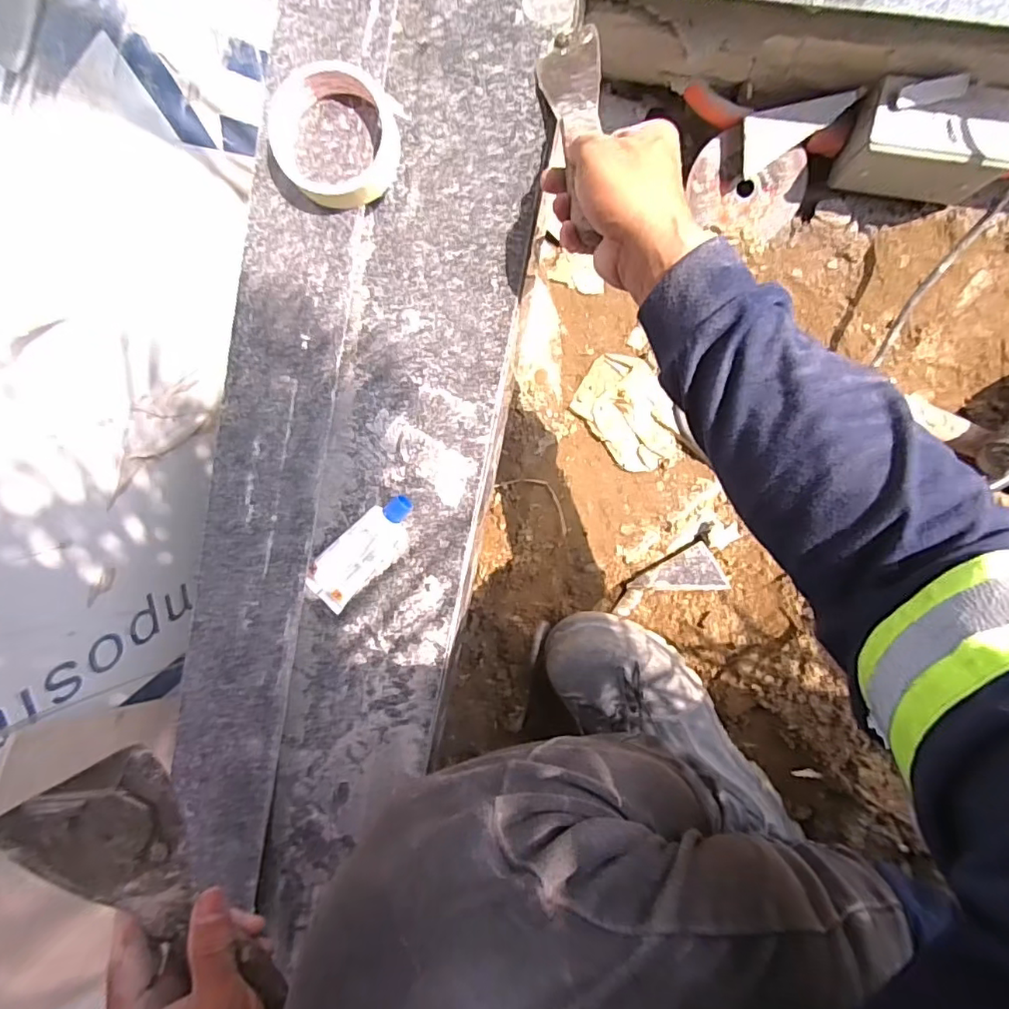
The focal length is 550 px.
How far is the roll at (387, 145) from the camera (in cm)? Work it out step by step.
Edges: (333, 60), (333, 210)
Actual size ≈ 10.7 cm
Apparent size = 210 − 60 = 150 px
Depth = focal length × actual size ÷ apparent size = 550 × 10.7 ÷ 150 = 39.2 cm
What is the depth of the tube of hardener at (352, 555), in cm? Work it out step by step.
Edges: (309, 595), (411, 502)
Actual size ≈ 10.9 cm
Apparent size = √((411 − 309)² + (595 − 502)²) = 138 px
Depth = focal length × actual size ÷ apparent size = 550 × 10.9 ÷ 138 = 43.4 cm
